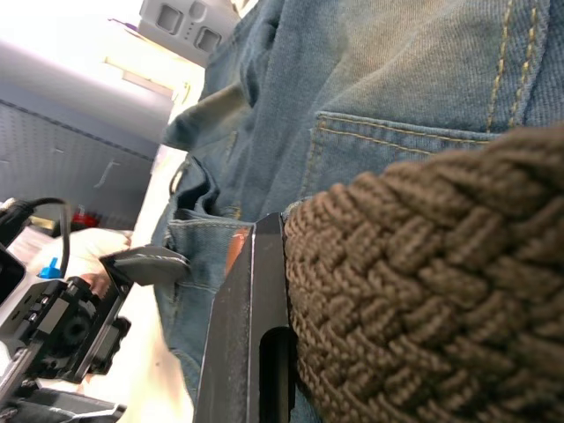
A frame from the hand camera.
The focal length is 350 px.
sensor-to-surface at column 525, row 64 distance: 10 centimeters
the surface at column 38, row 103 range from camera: 86 centimeters
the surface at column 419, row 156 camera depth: 12 centimeters
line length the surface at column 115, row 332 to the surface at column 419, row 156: 21 centimeters
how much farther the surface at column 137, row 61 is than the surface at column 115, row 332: 48 centimeters
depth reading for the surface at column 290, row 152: 20 centimeters
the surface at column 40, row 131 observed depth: 91 centimeters
